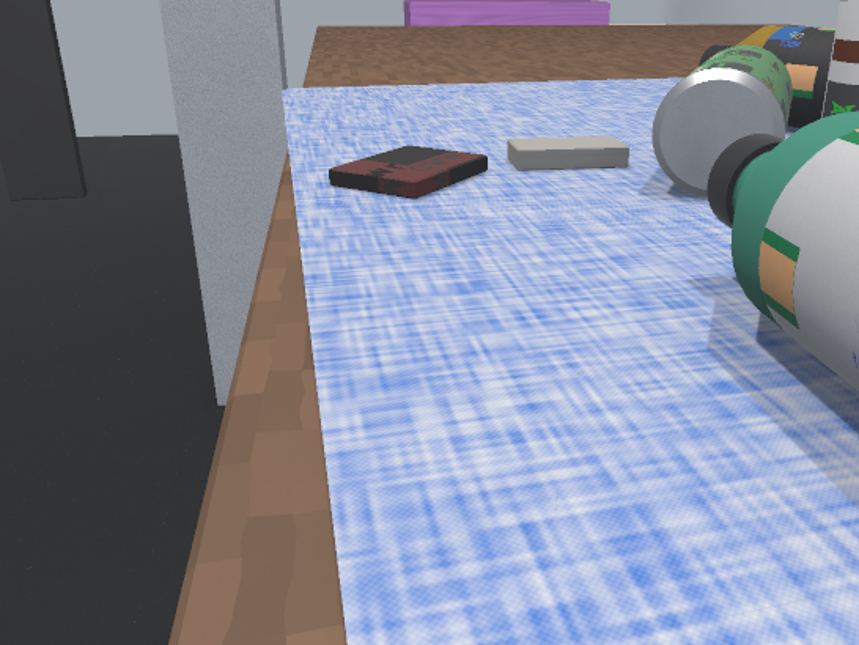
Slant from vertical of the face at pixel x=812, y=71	15 deg
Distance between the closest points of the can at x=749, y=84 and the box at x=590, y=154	2.0 cm
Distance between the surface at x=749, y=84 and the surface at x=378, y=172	15.6 cm
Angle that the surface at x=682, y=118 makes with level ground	90 deg
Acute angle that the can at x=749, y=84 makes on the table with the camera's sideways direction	65 deg
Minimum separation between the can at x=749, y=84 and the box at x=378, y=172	8.0 cm
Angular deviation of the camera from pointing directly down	66 deg
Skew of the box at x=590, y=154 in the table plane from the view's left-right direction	5 deg
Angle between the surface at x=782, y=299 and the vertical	17 deg
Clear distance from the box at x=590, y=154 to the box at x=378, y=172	1.4 cm
